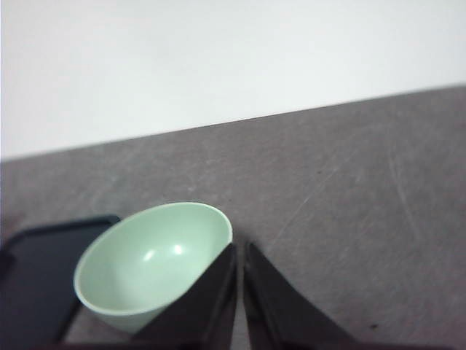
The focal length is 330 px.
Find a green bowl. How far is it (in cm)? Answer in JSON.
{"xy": [148, 259], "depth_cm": 35.3}
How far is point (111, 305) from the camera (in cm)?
29.5
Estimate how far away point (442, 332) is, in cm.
23.1
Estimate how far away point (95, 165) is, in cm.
64.1
